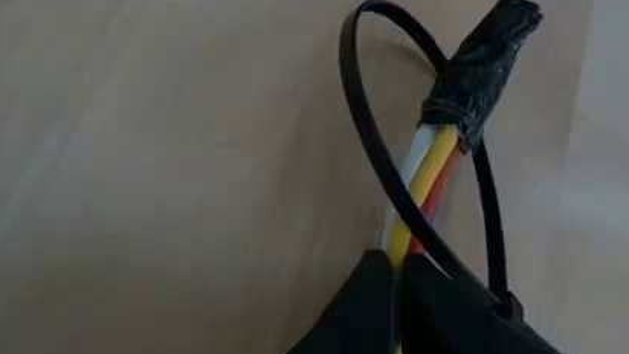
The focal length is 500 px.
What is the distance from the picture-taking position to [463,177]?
140mm

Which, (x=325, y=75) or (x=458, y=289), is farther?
(x=325, y=75)

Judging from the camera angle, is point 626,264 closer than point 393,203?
No

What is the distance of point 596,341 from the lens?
0.485 ft

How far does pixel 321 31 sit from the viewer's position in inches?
5.19

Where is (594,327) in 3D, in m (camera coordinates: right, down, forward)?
(0.087, 0.047, 0.149)

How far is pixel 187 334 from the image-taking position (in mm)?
104

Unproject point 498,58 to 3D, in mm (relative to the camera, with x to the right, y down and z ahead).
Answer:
(46, -30, 124)

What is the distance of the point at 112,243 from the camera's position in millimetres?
103

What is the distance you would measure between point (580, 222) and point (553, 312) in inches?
1.26

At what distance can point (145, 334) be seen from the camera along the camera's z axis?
101 mm

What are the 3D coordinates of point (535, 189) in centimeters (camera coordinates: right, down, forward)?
(6.8, 0.4, 15.0)

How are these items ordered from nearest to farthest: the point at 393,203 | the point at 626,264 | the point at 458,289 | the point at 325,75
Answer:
the point at 458,289 < the point at 393,203 < the point at 325,75 < the point at 626,264

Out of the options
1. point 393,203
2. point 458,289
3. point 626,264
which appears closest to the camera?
point 458,289

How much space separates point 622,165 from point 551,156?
3.4 centimetres

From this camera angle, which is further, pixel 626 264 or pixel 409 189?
pixel 626 264

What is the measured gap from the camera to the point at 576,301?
0.148 m

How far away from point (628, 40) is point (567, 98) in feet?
0.154

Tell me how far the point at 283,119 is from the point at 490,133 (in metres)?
0.066

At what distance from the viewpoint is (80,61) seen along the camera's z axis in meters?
0.108

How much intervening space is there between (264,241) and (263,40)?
1.96 inches

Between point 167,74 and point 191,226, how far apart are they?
3.5 cm

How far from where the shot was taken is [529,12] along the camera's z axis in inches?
5.02
